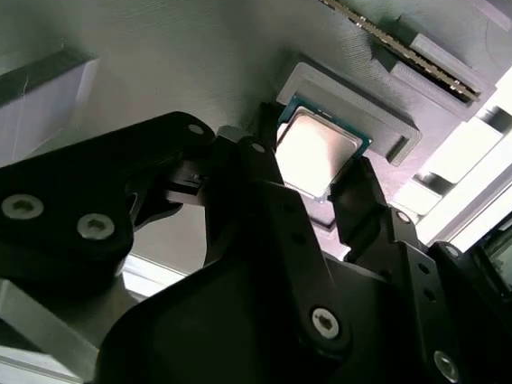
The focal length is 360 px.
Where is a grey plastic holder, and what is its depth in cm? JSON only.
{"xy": [394, 134], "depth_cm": 14.4}
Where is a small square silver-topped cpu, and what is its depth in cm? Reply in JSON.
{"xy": [315, 147], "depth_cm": 14.4}
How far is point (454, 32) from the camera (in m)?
0.13
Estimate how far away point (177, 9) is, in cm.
12.9
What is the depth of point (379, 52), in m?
0.13
